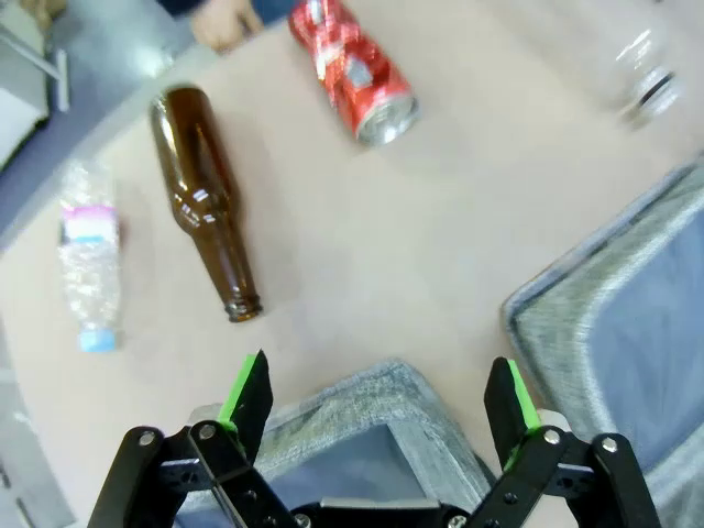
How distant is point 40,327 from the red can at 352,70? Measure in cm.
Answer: 41.5 cm
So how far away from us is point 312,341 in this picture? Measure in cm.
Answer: 30.1 cm
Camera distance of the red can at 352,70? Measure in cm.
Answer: 27.7 cm
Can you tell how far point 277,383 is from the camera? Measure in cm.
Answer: 29.9 cm
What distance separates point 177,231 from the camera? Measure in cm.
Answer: 32.6 cm
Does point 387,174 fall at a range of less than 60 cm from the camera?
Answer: yes
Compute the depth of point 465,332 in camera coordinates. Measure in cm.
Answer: 28.7 cm
